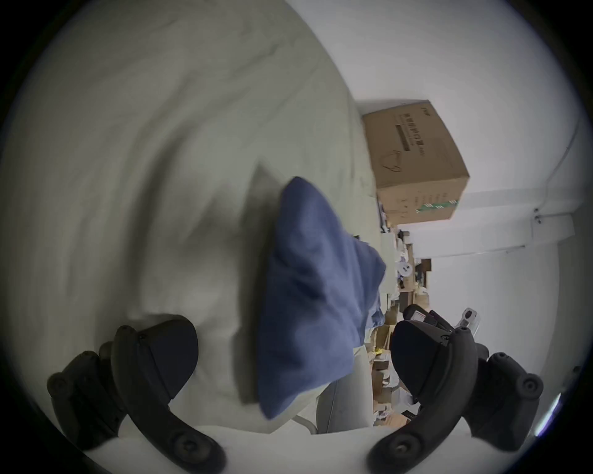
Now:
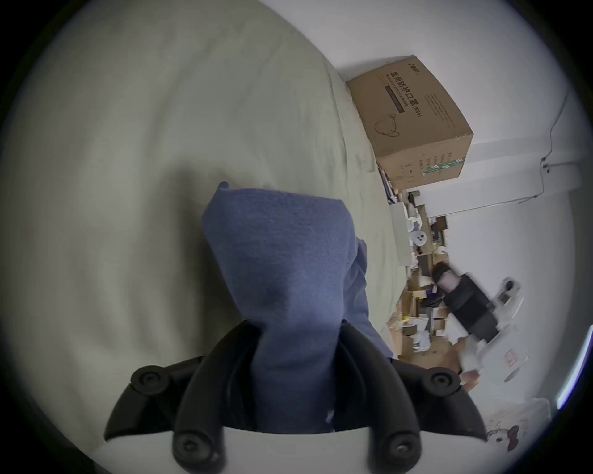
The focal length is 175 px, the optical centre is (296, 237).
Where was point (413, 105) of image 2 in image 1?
[419, 145]
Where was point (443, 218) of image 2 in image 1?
[428, 260]
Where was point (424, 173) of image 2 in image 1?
[418, 210]
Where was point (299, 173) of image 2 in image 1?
[319, 168]
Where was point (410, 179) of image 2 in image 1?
[403, 214]
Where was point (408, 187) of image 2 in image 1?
[400, 222]
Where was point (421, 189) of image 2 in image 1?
[411, 229]
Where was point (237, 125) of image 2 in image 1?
[283, 111]
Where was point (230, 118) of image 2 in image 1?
[279, 104]
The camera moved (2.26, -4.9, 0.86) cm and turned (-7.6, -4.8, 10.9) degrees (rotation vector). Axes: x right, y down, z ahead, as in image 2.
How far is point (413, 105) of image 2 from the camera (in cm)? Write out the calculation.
In image 1: (419, 145)
Lens distortion: too large to triangulate
Depth ≈ 53.5 cm
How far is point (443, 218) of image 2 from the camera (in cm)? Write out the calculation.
In image 1: (428, 260)
Lens distortion: too large to triangulate
Depth ≈ 217.1 cm
